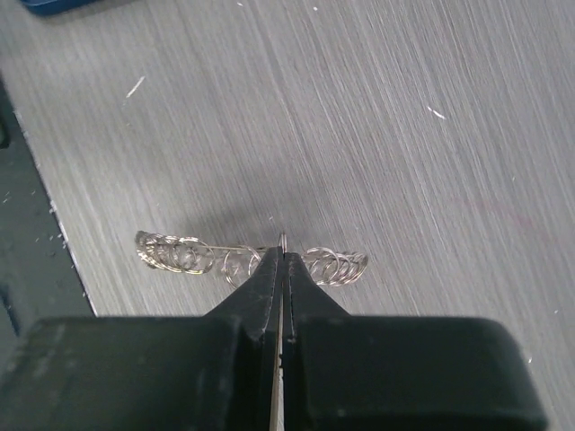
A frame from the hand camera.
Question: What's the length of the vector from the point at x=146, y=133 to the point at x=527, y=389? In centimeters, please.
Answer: About 32.9 cm apart.

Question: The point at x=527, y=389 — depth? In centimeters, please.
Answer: Around 3.1 cm.

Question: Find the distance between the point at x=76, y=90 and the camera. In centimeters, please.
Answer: The point at x=76, y=90 sits about 30.2 cm away.

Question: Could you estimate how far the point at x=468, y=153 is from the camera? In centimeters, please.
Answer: It's about 36.4 cm away.

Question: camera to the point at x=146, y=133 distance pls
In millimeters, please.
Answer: The depth is 311 mm.

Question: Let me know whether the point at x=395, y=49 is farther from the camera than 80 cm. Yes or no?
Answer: no

